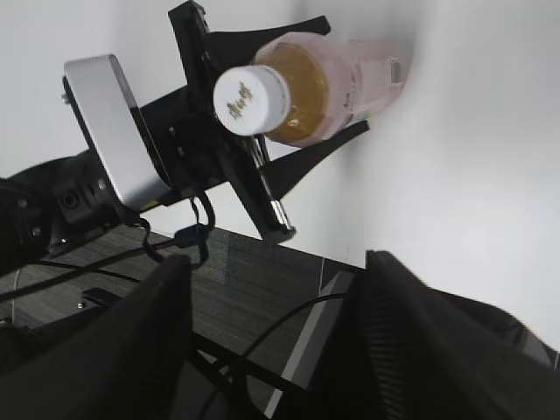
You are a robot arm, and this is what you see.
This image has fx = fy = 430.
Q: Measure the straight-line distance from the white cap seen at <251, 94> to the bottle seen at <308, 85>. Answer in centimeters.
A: 3.6 cm
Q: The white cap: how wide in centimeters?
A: 3.4 cm
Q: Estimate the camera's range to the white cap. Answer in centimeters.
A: 18.1 cm
